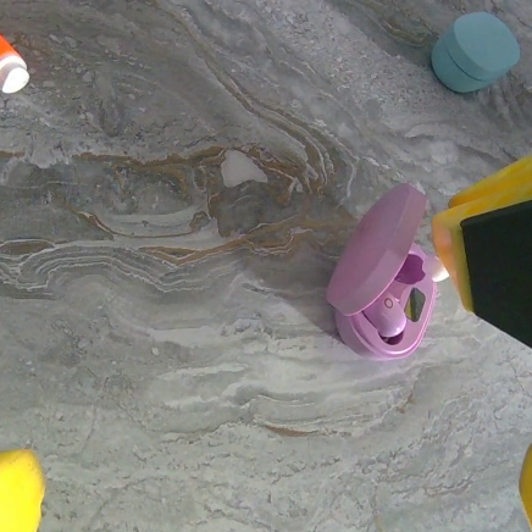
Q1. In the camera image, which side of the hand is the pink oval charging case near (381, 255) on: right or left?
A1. Right.

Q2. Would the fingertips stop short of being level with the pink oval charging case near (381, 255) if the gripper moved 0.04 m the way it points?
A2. Yes.

